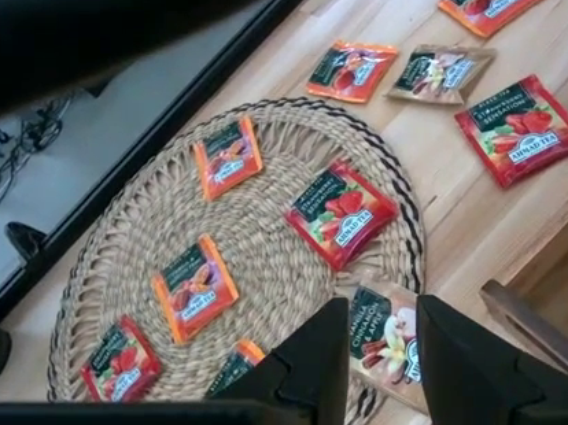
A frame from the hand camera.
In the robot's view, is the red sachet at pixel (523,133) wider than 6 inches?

no

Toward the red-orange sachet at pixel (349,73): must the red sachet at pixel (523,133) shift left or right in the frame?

left

